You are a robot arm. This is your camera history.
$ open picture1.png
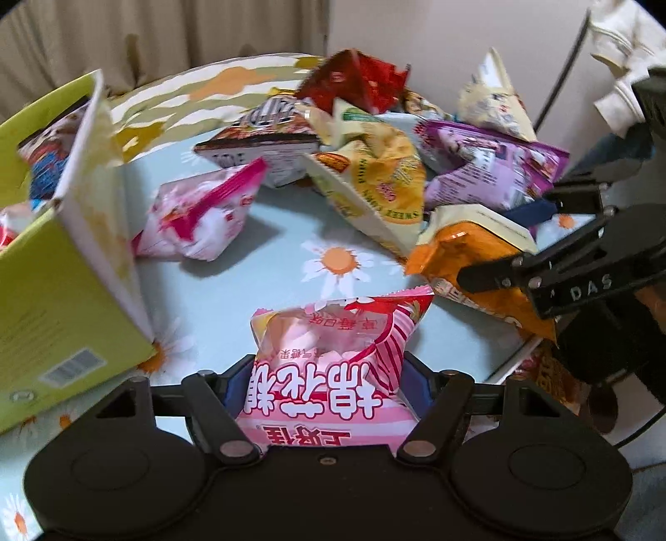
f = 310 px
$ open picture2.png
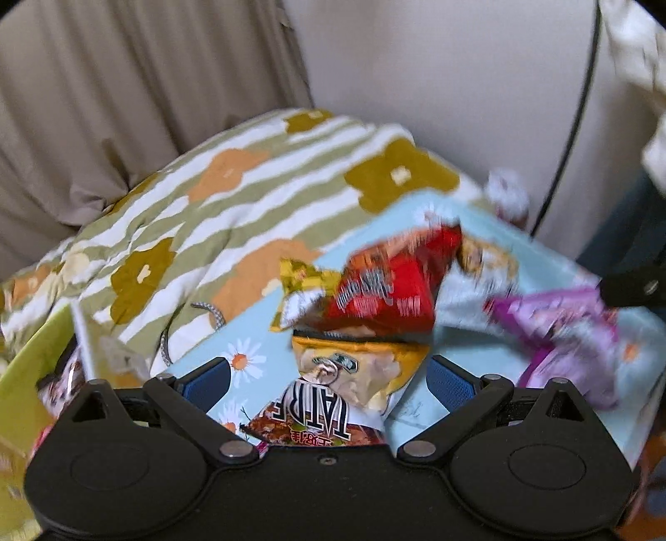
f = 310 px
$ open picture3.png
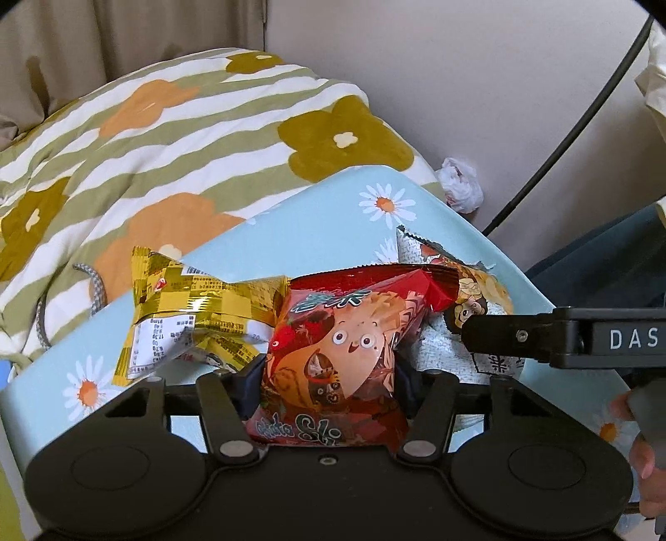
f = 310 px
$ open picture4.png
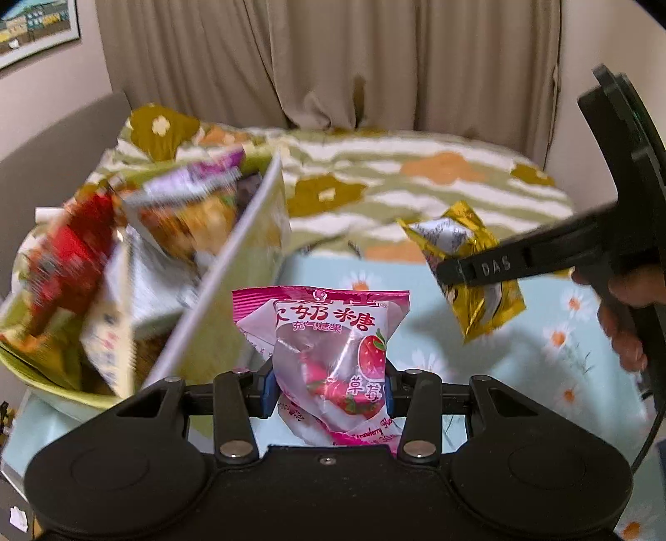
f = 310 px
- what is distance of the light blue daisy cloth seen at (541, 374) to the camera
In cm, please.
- 25 centimeters
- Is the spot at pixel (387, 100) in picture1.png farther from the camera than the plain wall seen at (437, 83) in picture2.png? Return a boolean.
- false
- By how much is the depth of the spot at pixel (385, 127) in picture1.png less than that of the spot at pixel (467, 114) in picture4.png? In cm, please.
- 84 centimeters
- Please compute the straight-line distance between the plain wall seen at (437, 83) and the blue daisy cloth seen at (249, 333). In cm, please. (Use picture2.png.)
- 85 centimeters
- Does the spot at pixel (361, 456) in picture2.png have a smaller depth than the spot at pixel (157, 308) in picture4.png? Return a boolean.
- true
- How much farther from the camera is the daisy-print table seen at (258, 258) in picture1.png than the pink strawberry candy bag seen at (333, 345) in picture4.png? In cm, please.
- 10 centimeters
